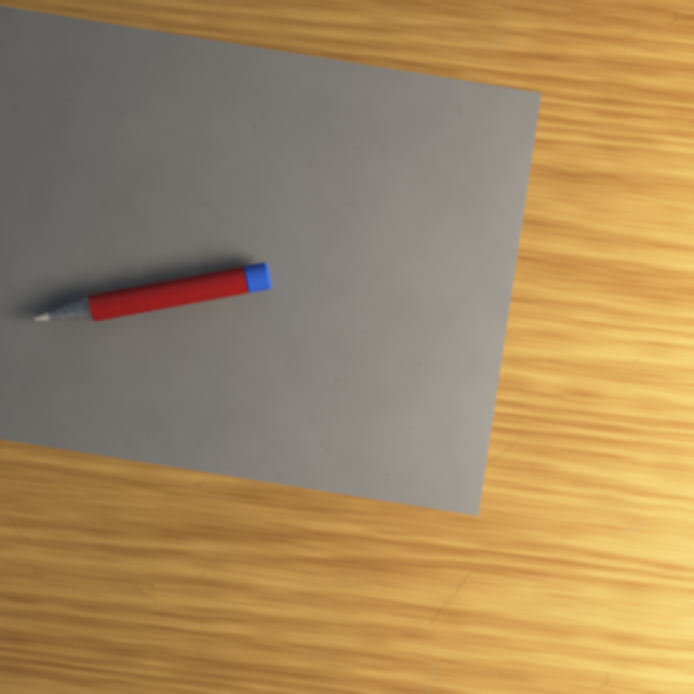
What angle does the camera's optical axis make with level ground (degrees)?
84
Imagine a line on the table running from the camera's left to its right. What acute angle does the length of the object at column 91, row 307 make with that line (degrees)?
11
